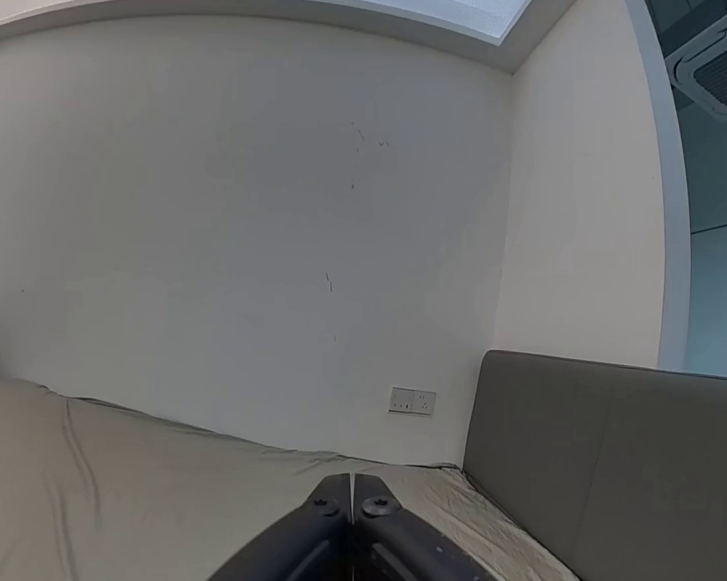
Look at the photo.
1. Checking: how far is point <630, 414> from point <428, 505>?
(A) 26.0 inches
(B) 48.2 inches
A
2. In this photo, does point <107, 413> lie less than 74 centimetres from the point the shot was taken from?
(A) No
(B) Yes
A
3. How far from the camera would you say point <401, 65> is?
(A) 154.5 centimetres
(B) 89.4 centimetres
A
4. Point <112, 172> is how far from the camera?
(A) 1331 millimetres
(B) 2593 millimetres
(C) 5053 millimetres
A
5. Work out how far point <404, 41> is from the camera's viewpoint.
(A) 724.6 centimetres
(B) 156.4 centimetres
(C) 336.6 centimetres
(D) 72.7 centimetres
B
